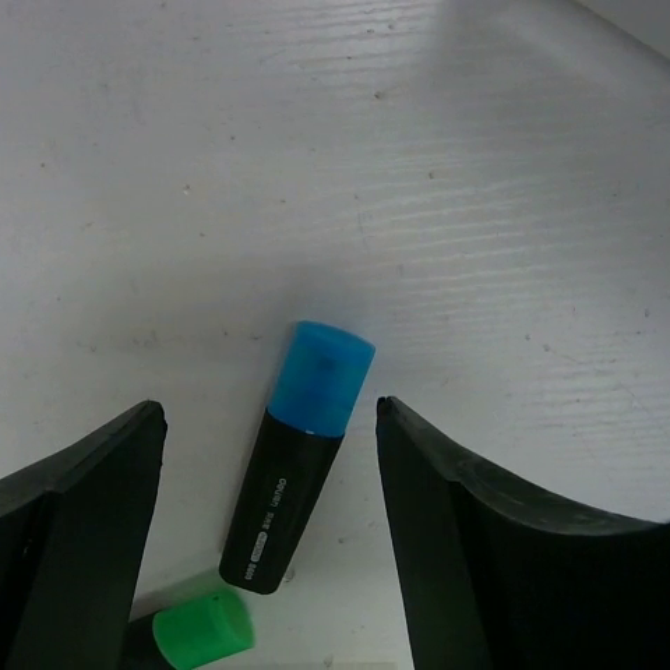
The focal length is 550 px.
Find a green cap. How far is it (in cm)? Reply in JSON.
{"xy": [207, 628], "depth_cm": 20.3}
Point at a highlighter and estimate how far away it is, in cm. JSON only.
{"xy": [328, 362], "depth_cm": 16.7}
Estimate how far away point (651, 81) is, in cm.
15.1
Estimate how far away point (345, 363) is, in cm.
16.7
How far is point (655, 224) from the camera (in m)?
0.16
